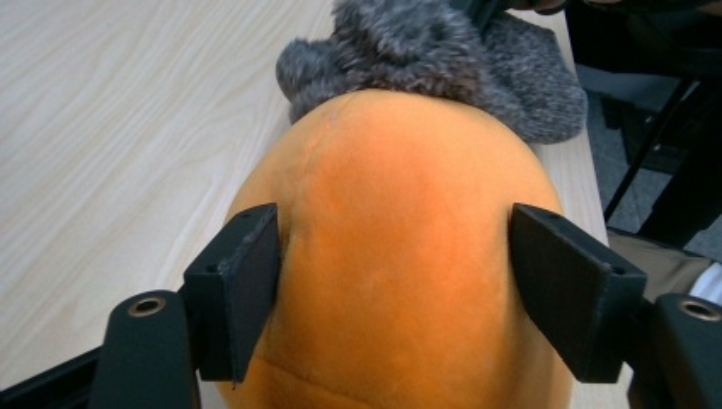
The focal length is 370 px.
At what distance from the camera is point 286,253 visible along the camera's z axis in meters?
0.087

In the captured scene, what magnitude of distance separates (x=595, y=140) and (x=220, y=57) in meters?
1.277

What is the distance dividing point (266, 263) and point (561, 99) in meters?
0.171

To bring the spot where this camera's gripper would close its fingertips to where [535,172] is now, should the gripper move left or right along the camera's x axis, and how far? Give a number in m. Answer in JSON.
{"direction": "right", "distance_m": 0.043}

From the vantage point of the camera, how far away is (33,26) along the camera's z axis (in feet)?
0.981

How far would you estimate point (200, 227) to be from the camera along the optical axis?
0.650ft

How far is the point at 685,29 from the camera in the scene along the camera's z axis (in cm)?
26.6

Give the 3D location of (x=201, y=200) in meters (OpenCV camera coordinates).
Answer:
(-0.090, -0.003, 0.208)

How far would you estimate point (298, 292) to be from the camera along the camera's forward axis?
0.082 metres

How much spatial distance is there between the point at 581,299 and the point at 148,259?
190 mm

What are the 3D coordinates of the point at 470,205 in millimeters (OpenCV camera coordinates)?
(26, 0, 88)

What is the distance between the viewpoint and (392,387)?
0.240ft

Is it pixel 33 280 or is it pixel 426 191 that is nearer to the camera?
pixel 426 191

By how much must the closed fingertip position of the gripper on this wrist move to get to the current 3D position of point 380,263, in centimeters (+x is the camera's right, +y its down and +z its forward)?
(-0.5, 0.5, -3.4)

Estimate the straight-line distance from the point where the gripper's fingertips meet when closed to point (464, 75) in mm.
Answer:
57

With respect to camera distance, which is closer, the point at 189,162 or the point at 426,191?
the point at 426,191

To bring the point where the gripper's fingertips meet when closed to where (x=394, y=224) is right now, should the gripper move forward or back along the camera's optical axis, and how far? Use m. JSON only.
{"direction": "back", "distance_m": 0.032}

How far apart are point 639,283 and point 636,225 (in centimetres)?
119.5

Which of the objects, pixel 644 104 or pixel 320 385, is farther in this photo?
pixel 644 104

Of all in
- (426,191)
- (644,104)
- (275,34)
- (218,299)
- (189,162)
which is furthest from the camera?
(644,104)

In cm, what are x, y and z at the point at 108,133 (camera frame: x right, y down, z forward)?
(-16.2, -4.5, 23.4)

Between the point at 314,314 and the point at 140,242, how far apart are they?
15.2 centimetres

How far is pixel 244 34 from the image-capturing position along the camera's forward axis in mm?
307

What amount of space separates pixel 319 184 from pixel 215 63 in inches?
9.59

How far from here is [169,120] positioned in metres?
0.244

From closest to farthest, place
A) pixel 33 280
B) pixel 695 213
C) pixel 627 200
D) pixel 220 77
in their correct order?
1. pixel 33 280
2. pixel 220 77
3. pixel 695 213
4. pixel 627 200

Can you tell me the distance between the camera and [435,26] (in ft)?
0.420
